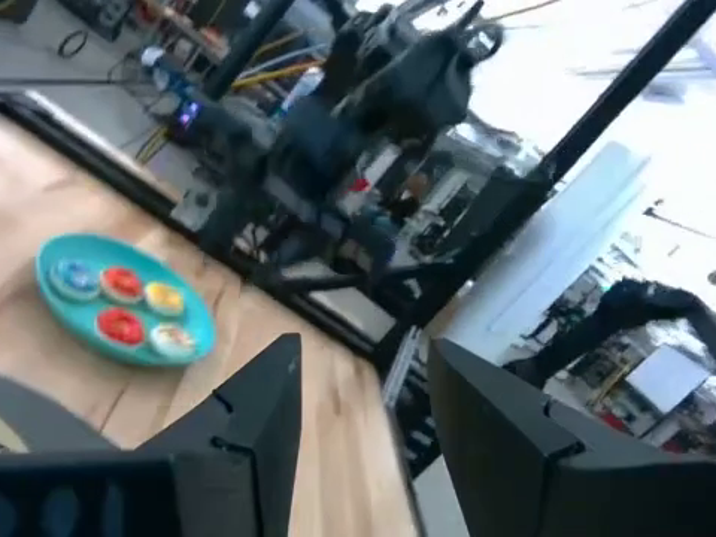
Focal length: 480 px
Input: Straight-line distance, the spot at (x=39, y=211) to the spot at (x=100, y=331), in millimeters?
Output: 191
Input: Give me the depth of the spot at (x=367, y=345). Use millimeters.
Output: 841
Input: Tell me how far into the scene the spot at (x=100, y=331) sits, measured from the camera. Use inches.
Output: 16.5
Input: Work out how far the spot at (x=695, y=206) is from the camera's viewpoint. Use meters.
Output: 3.477
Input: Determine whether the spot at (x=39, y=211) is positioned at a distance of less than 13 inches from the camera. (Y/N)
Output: N.
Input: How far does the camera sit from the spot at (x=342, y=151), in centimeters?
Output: 38.2
